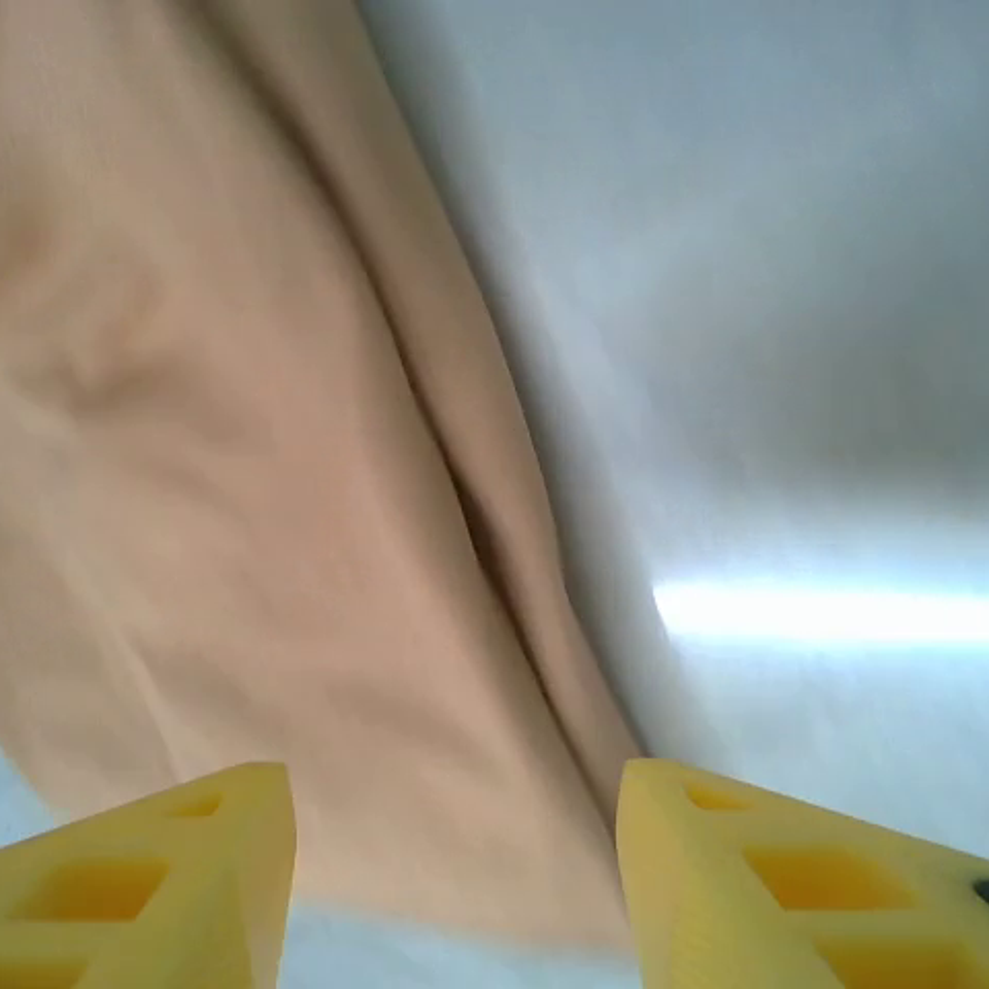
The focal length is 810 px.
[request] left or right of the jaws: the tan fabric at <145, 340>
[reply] left
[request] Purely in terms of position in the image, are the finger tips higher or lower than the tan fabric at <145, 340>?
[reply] lower
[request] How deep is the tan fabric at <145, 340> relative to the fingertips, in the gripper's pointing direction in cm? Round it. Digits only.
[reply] 8
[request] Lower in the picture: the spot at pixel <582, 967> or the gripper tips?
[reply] the spot at pixel <582, 967>
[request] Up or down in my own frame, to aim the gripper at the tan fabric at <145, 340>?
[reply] up
